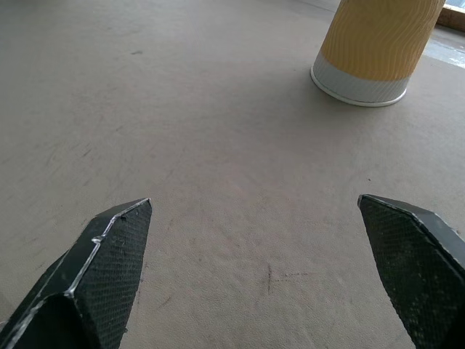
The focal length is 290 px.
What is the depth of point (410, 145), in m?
0.177
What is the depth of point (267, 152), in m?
0.169
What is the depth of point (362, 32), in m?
0.187
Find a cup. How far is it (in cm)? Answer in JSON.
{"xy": [370, 51], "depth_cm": 19.1}
